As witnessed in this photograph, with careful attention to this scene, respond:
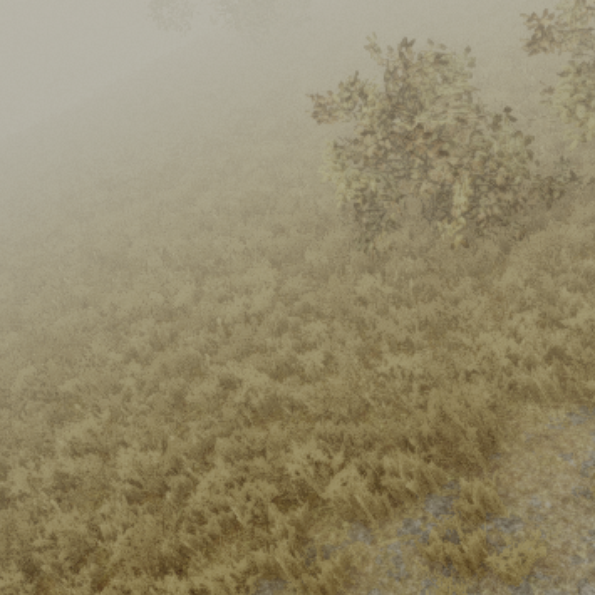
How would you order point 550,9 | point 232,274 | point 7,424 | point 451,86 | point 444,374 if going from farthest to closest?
1. point 550,9
2. point 232,274
3. point 451,86
4. point 7,424
5. point 444,374

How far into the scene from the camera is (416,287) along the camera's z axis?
809 cm

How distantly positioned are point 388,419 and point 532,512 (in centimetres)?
153

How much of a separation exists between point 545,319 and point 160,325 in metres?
5.99

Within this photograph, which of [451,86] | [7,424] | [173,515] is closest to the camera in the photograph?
[173,515]

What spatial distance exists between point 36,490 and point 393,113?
7.15 meters

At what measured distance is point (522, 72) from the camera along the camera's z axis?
13159 millimetres

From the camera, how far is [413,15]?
20.9 m

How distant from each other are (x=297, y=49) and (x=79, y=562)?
22.1 meters

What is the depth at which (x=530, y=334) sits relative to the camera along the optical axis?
20.6 ft

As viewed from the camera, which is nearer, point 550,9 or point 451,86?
point 451,86

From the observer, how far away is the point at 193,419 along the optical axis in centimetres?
721

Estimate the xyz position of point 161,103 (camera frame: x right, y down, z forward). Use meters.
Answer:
(-6.71, -9.39, 25.60)

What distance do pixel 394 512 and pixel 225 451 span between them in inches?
79.4

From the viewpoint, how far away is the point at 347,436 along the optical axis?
5.86 m

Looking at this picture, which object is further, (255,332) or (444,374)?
(255,332)

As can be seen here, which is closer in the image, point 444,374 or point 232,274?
point 444,374

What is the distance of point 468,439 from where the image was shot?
17.9ft

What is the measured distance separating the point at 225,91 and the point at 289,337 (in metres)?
17.7

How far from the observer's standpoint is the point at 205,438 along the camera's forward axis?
6737 mm

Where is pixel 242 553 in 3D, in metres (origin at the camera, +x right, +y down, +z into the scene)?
(-0.59, 2.61, 5.32)

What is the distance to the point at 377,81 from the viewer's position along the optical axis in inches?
656
